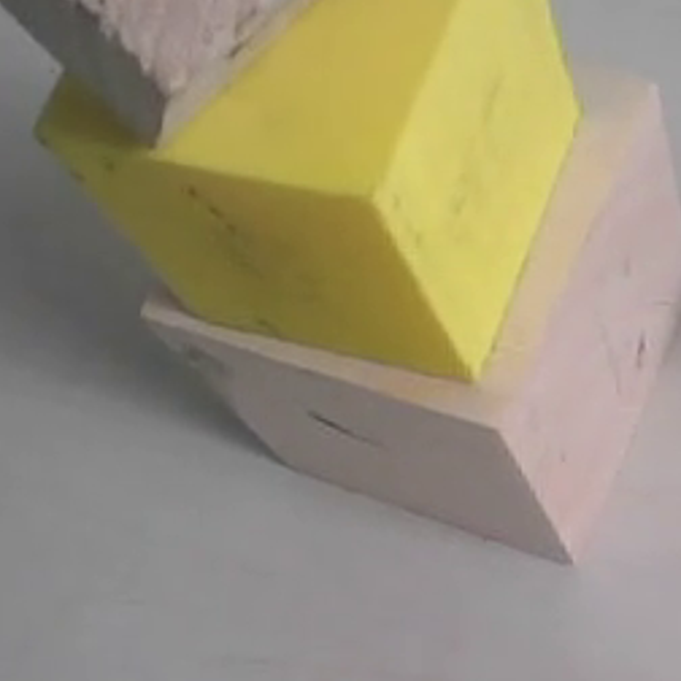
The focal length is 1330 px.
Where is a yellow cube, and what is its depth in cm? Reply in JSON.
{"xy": [352, 201], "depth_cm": 18.9}
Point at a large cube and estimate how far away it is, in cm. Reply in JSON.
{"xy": [509, 458], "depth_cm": 25.1}
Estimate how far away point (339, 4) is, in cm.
20.2
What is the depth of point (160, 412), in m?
0.351
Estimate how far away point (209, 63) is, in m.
0.182
